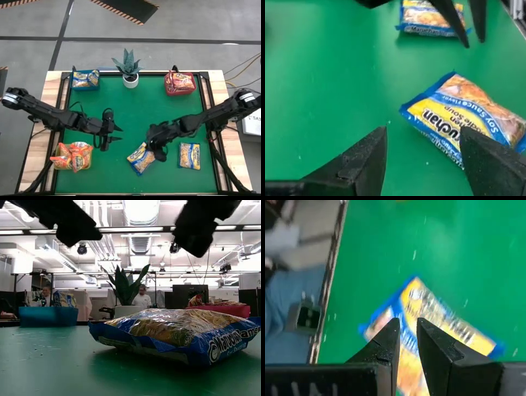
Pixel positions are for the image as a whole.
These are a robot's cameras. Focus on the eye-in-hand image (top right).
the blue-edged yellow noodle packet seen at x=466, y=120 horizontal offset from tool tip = 6.6cm right.
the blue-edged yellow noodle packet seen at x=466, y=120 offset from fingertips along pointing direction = 14.7cm.
